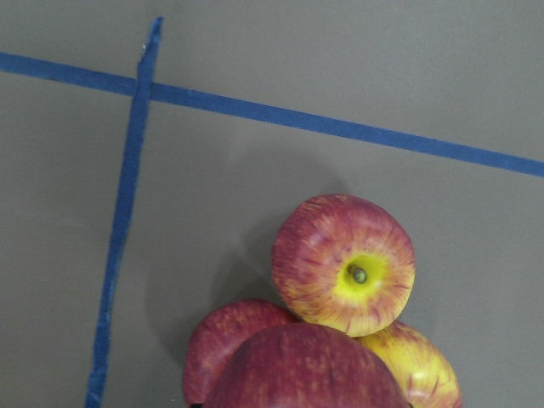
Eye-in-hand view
How far does the camera sit from the spot at (x=430, y=274), in inches? Answer: 9.9
What depth does the camera see the spot at (x=461, y=91) at, in inches? Answer: 9.6
Along the viewing direction, how far away is the spot at (x=317, y=102), in inches? Answer: 9.1
Distance of the spot at (x=20, y=297) from the lens, in inches? Answer: 8.4
I need the actual distance from the spot at (x=461, y=91) to the spot at (x=132, y=76), not the on-screen one. (in inches) Answer: 7.7
Does the spot at (x=132, y=76) sit beyond the 5 inches mark from the camera? Yes or no? Answer: yes
For this image, determine the depth of the spot at (x=274, y=372). (in inches) Answer: 4.8
